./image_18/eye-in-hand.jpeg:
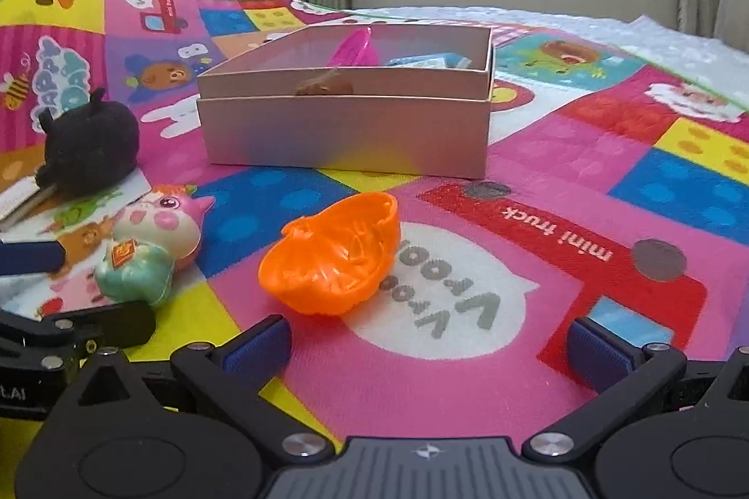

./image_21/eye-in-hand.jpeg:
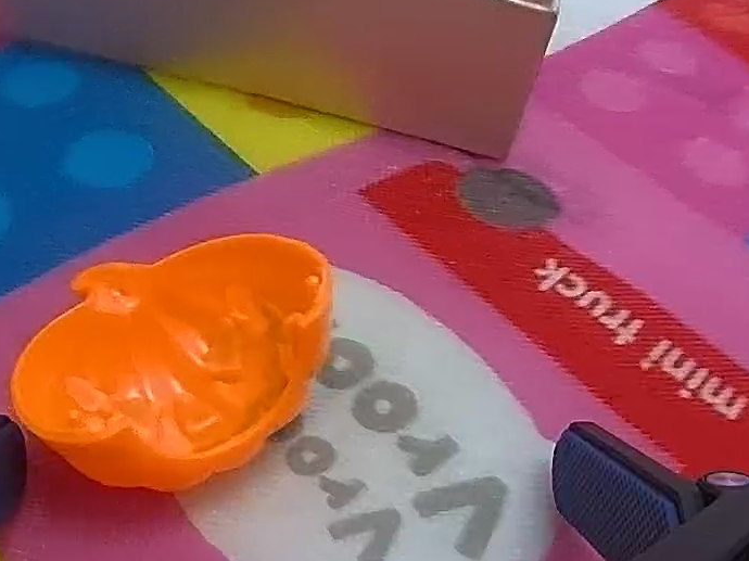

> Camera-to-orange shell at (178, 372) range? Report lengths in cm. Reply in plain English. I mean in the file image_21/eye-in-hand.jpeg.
Roughly 14.0 centimeters from the viewpoint.
